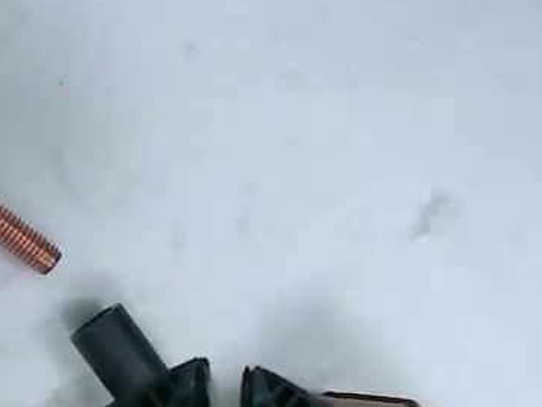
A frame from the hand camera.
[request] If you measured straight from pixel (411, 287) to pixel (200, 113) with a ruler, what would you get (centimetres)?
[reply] 9.6
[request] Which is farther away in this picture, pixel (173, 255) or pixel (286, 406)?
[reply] pixel (173, 255)
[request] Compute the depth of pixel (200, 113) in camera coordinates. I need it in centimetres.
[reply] 22.2
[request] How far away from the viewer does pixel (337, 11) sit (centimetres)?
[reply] 25.1
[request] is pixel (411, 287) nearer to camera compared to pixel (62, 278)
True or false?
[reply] false
